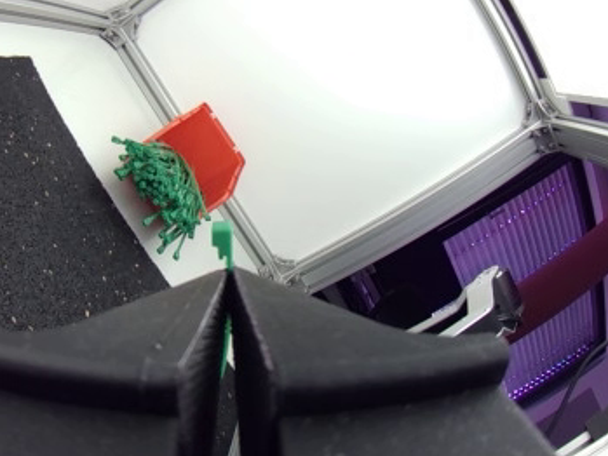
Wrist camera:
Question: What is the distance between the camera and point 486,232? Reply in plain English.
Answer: 104.5 inches, roughly.

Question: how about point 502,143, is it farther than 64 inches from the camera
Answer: No.

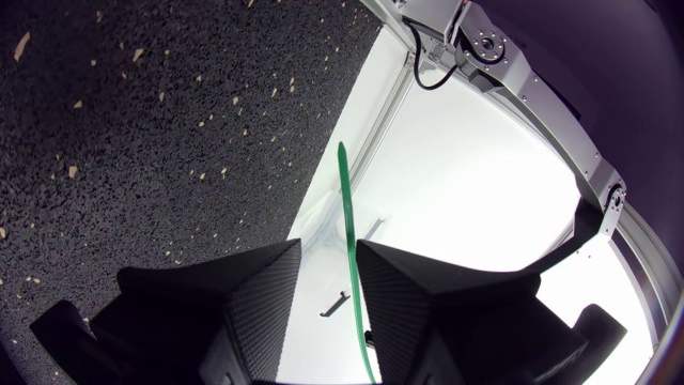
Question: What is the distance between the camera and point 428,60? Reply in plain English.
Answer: 20.6 inches, roughly.

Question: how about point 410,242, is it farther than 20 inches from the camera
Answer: Yes.

